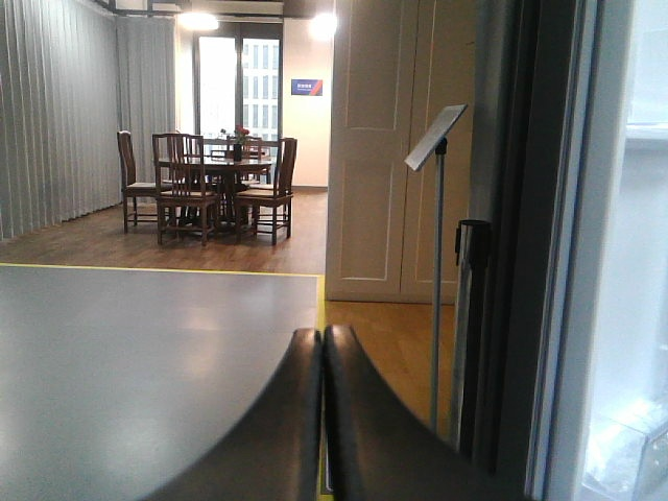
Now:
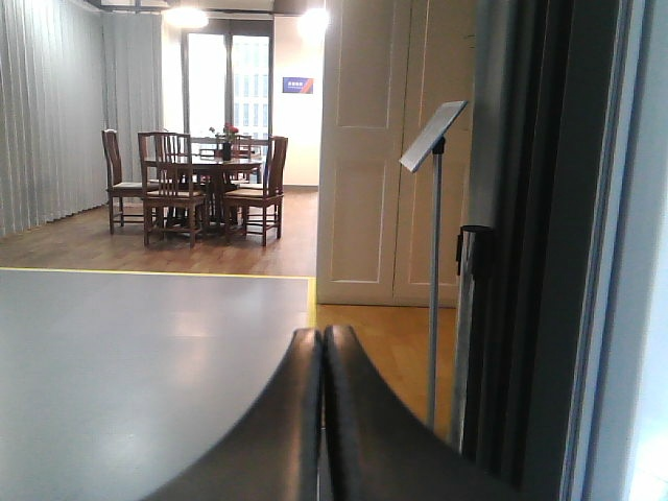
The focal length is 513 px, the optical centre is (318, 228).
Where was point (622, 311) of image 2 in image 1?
[579, 286]
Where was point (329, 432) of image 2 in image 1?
on the gripper
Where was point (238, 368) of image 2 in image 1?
[249, 360]
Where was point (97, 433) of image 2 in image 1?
[117, 418]
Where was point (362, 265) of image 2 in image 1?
[369, 263]
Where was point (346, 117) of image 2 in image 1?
[354, 119]
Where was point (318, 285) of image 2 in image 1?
[327, 282]
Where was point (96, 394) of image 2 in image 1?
[115, 382]
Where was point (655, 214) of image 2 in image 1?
[606, 205]
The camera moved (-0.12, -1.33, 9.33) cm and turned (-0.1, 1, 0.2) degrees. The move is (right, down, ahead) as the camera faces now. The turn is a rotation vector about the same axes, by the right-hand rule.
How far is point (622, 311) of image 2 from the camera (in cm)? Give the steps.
Same point in image 1: (579, 286)
Lens distortion: small
With the camera's turn undone = (579, 286) rotated by (0.1, -1, -0.2) degrees = (568, 284)
Parallax in x = 568 - 622 = -54 px
Pixels from centre = 568 - 318 = 250 px
Depth = (focal length * move right - pixels from centre * move ahead) / parallax = (513 * (-0.12) - 250 * 9.33) / (-54) = (-61.56 - 2332.5) / (-54) = -2394.06 / (-54) = 44.3 cm
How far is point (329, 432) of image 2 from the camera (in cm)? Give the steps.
Same point in image 1: it moves with the camera, so can't triangulate
Depth by eye ≈ 9.1 cm
